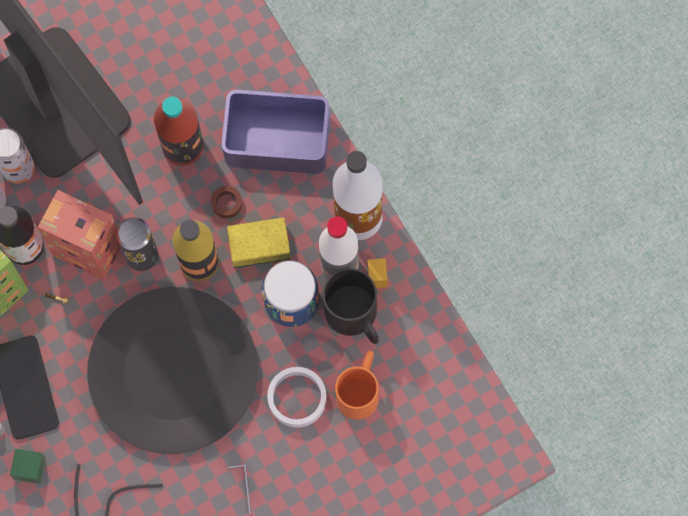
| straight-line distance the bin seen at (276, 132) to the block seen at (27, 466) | 2ft. |
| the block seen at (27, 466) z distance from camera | 12ft. |
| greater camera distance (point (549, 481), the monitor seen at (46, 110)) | Point (549, 481). |
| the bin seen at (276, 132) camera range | 12ft. |
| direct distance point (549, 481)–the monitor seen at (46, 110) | 4ft. |
